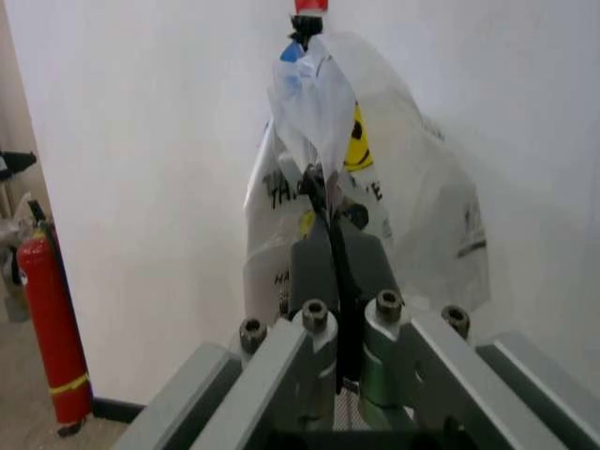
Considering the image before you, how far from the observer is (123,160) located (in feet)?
2.331

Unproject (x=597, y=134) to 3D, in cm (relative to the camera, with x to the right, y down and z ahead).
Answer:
(41.9, -9.9, 42.0)

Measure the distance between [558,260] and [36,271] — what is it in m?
1.191

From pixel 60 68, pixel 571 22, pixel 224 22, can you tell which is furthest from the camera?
pixel 60 68

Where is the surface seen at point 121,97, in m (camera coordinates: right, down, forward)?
(-0.398, -0.224, 0.682)

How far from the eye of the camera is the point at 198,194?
65.5cm

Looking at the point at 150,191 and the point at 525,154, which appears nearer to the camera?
the point at 525,154

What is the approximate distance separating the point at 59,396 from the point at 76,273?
0.292 metres

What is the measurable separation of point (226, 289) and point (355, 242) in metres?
0.581

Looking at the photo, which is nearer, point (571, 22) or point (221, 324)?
point (571, 22)

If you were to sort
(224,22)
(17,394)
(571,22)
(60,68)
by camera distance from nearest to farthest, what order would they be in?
1. (571,22)
2. (224,22)
3. (60,68)
4. (17,394)

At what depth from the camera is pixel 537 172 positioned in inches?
17.68

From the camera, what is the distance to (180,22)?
0.602 metres

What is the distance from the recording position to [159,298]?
741 millimetres

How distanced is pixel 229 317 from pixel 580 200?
2.095ft

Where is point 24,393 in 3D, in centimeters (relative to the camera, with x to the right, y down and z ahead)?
(-97.3, 43.8, 107.7)

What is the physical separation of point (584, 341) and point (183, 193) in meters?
0.745

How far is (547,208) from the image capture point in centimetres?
45.2

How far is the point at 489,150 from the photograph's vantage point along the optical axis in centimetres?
46.4

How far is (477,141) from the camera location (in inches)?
18.43

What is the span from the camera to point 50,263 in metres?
0.850

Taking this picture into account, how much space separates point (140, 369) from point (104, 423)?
209 millimetres

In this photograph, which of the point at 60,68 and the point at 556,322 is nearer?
the point at 556,322
